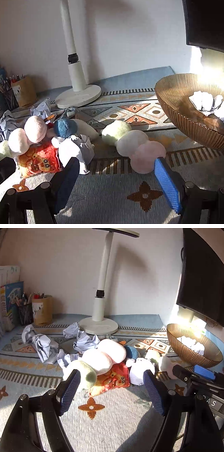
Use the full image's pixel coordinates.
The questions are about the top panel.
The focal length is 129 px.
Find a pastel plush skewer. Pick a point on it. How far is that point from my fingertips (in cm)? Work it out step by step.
Where the fingertips would meet: pixel (116, 161), depth ≈ 12.9 cm
Pastel plush skewer: pixel (135, 142), depth ≈ 18.3 cm
Forward = object depth - fingertip depth = 18.3 - 12.9 = 5.4 cm
Right of the fingertips ≈ 2.7 cm
Down from the fingertips ≈ -1.2 cm
Straight-line distance = √(forward² + right² + down²) = √(5.4² + 2.7² + (-1.2)²) = 6.2 cm
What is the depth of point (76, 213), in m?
0.13
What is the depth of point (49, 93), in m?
0.49
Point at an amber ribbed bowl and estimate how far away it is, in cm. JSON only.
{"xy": [208, 136], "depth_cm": 12.4}
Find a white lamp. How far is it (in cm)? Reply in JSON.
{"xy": [72, 61], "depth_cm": 36.3}
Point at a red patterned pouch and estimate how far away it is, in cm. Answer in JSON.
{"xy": [39, 161], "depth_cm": 16.6}
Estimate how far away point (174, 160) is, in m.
0.18
